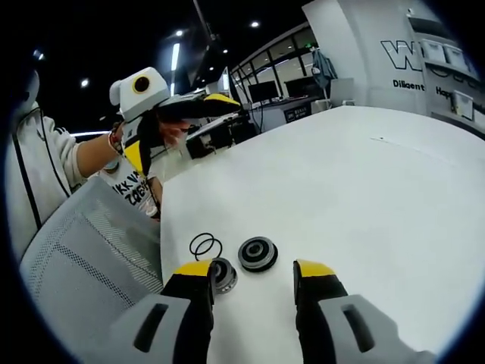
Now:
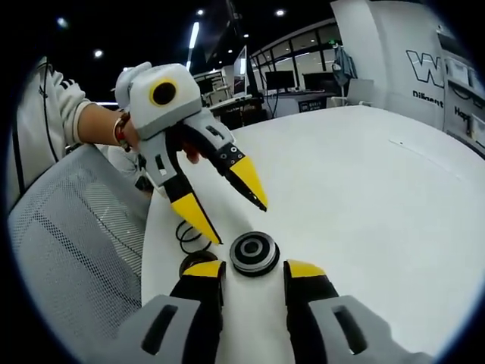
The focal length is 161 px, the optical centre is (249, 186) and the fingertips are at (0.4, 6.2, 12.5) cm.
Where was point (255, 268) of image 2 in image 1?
[258, 265]
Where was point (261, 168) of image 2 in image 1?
[256, 182]
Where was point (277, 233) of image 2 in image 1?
[277, 237]
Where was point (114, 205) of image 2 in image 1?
[128, 232]
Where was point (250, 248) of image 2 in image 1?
[253, 250]
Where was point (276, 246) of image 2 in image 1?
[274, 246]
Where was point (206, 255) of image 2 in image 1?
[218, 260]
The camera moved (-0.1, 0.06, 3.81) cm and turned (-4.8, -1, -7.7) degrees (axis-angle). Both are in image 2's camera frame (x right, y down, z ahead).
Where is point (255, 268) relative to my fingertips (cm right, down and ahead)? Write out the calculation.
Same point in image 1: (258, 265)
Lens distortion: small
Without the rotation = (258, 265) rotated by (4.8, 1, 7.7) degrees = (251, 250)
Shift in y = 250 - 268 = -18 px
Pixels from centre = 250 - 186 = 64 px
Depth = (focal length * move down - pixels from centre * move ahead) / shift = (161 * 0.06 - 64 * 3.81) / (-18) = (9.66 - 243.84) / (-18) = -234.18 / (-18) = 13.0 cm
Right of the camera ~ 0.6 cm
Down from the camera ~ 7.3 cm
Offset = (right, down, depth) - fingertips = (0.6, 7.3, 13.0) - (0.4, 6.2, 12.5) = (0.2, 1.1, 0.5) cm
Between the fingers? maybe
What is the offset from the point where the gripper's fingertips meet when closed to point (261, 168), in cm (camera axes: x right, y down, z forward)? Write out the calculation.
Same point in image 1: (256, 182)
Lens distortion: small
Without the rotation = (256, 182) rotated by (4.8, 1, 7.7) degrees = (260, 170)
Shift in y = 170 - 168 = 2 px, too small to triangulate
Depth by eye ~ 29.1 cm
Right of the camera = (x - centre x) * depth / focal length = (261 - 249) * 29.1 / 161 = 2.2 cm
Down from the camera = (y - centre y) * depth / focal length = (168 - 186) * 29.1 / 161 = -3.3 cm
Offset = (right, down, depth) - fingertips = (2.2, -3.3, 29.1) - (0.4, 6.2, 12.5) = (1.8, -9.5, 16.6) cm
Between the fingers? no
